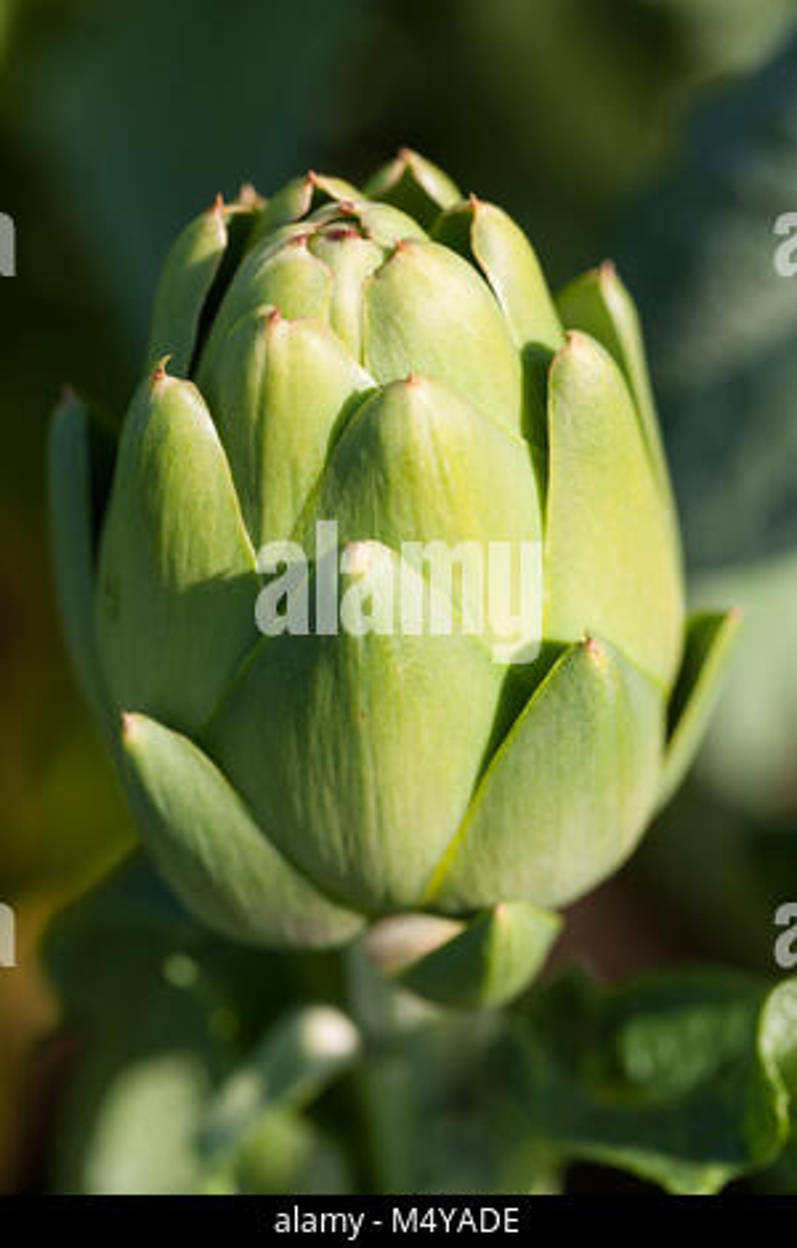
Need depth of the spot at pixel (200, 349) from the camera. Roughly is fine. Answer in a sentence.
It's 0.37 m away.
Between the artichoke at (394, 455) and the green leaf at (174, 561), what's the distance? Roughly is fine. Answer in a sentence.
That's roughly 0.03 m.
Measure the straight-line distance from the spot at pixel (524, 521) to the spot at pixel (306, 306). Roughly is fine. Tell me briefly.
~0.04 m
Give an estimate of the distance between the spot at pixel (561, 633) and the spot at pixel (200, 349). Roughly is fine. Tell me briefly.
approx 0.06 m
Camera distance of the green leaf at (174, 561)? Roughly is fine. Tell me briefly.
Approximately 0.35 m.
